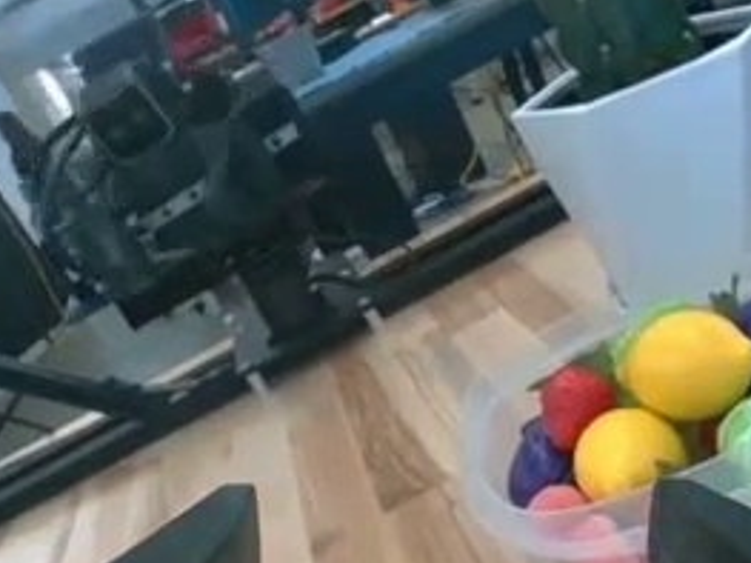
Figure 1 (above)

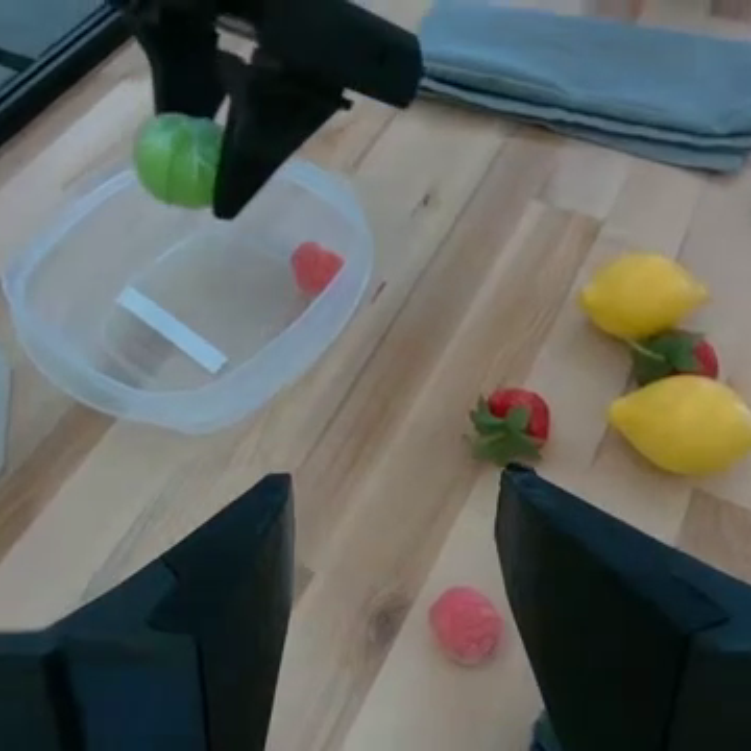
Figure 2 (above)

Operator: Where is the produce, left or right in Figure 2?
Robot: right
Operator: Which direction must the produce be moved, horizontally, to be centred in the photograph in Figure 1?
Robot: left
